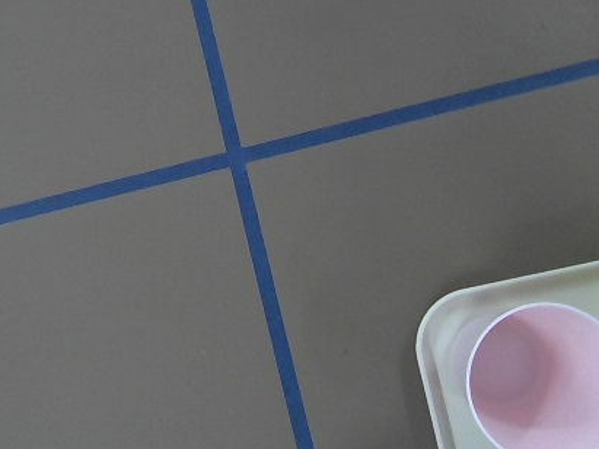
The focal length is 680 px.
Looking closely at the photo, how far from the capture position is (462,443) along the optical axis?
1.356 feet

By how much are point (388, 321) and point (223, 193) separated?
0.423 feet

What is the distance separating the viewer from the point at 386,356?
1.376 ft

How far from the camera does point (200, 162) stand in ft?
1.403

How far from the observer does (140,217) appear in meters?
0.424

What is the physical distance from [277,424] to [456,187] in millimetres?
182

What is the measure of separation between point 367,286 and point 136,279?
0.475ft

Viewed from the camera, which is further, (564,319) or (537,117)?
(537,117)

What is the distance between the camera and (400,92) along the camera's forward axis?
43.2cm

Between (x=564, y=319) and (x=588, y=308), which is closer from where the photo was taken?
(x=564, y=319)

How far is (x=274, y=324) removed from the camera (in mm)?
420

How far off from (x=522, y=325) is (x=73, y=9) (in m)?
0.347

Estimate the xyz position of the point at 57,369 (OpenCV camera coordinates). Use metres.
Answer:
(-0.152, 0.091, 0.417)

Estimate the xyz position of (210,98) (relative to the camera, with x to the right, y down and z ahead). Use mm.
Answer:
(-57, -81, 431)

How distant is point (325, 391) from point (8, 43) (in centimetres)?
30.5

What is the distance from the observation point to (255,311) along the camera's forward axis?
16.56 inches

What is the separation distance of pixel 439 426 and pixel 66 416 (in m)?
0.228

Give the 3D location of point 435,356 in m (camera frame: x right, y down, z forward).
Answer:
(0.081, 0.079, 0.416)

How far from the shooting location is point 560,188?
42.8 cm

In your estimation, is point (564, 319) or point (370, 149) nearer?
point (564, 319)

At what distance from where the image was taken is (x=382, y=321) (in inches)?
16.58
